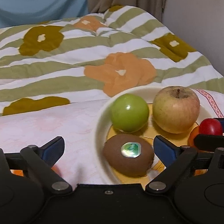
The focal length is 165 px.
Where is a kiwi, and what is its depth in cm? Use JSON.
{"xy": [128, 154], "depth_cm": 18.1}
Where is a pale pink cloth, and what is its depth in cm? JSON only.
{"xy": [34, 124], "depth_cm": 25.5}
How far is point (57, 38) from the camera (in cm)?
73.5
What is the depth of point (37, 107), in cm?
51.8
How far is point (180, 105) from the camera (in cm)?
20.5
